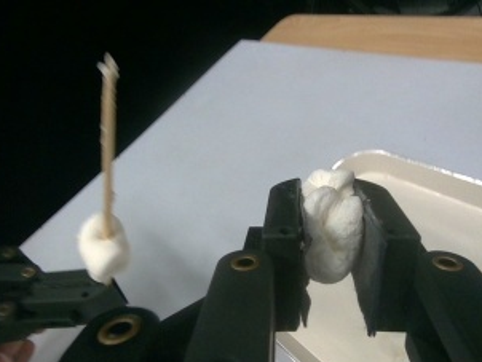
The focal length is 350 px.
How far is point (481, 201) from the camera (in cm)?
21.5
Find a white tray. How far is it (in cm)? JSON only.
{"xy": [479, 220], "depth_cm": 21.4}
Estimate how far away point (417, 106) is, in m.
0.298
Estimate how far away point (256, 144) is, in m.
0.356
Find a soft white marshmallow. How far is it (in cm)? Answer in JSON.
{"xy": [332, 208], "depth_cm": 9.1}
